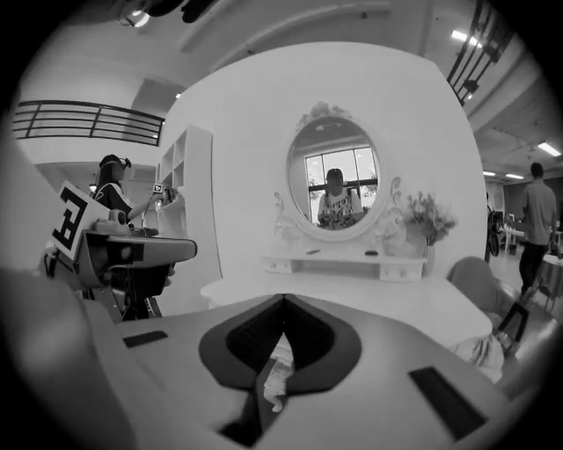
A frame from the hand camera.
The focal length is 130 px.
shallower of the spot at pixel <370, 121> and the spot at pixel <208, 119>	spot at pixel <370, 121>
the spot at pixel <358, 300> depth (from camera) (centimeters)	36.1
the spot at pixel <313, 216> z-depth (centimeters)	68.0
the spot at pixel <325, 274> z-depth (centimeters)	57.5
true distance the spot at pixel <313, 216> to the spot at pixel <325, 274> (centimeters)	29.5
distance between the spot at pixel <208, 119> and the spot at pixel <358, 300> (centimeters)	188.1
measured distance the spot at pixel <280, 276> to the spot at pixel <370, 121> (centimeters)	87.9
